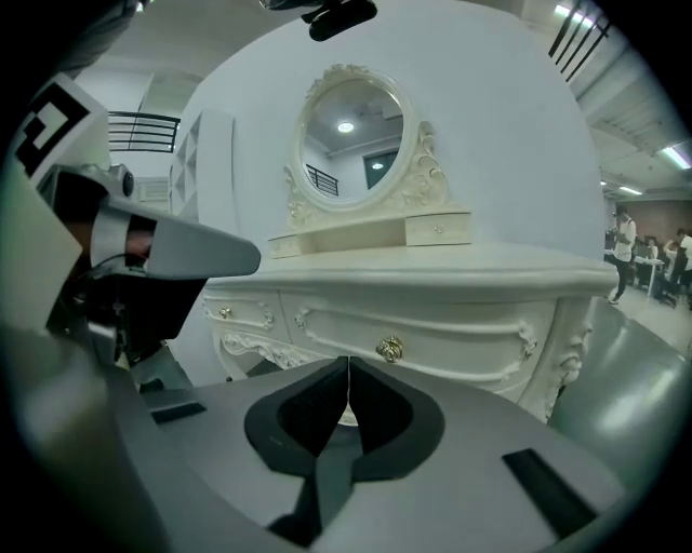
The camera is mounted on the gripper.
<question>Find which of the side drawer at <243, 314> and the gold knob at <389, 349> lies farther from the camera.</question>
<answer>the side drawer</answer>
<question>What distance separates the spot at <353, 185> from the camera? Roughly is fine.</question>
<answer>about 59 centimeters</answer>
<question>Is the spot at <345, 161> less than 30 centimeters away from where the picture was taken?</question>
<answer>no</answer>
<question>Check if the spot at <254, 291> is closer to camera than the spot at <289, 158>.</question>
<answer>yes</answer>
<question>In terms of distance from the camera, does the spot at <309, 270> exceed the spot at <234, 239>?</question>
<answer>yes</answer>
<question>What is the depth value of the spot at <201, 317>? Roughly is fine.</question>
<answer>about 75 centimeters</answer>
